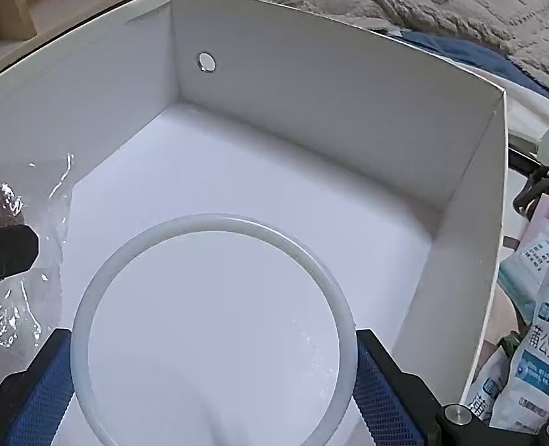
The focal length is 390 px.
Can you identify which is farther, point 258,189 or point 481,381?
point 258,189

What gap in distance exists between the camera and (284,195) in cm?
27.9

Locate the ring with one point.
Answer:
(214, 353)

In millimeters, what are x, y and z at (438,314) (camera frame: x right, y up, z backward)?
(76, -40, -168)

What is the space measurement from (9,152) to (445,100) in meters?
0.270

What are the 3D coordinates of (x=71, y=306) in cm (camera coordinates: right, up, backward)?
(-12.3, -5.1, -21.7)

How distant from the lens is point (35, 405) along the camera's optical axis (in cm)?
7.0

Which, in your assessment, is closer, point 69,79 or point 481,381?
point 481,381

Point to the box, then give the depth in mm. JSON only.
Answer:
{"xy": [338, 98], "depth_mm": 261}

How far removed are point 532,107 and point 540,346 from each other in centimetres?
30.0

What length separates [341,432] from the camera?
0.185 meters

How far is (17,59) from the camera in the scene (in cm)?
41.9

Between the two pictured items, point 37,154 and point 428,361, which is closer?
point 428,361

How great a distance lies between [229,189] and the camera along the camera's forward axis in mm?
281

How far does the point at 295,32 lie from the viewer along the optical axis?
0.798 ft

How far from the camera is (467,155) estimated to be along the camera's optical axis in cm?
23.3

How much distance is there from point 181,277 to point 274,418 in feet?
0.331

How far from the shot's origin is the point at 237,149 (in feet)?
1.001

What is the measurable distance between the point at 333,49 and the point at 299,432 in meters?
0.224
